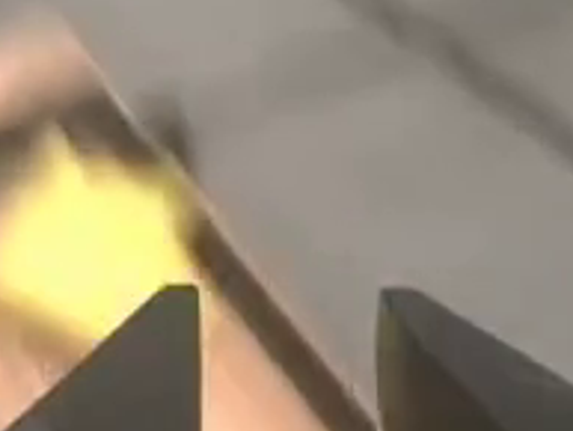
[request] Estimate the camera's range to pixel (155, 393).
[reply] 0.080 m
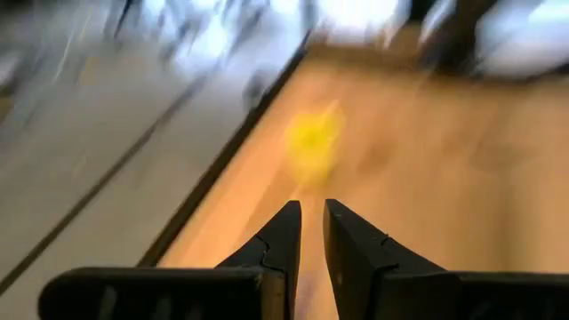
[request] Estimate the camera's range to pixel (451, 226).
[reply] 0.433 m
